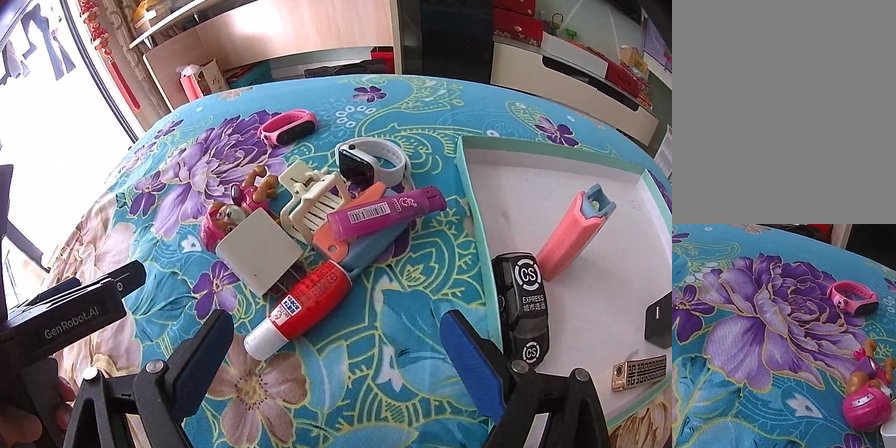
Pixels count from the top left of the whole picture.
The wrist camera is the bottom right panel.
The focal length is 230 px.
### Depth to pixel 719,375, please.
6.6 inches

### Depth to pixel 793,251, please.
13.2 inches

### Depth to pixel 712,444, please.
5.1 inches

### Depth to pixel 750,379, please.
6.7 inches

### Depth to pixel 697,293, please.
8.7 inches

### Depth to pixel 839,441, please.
6.0 inches

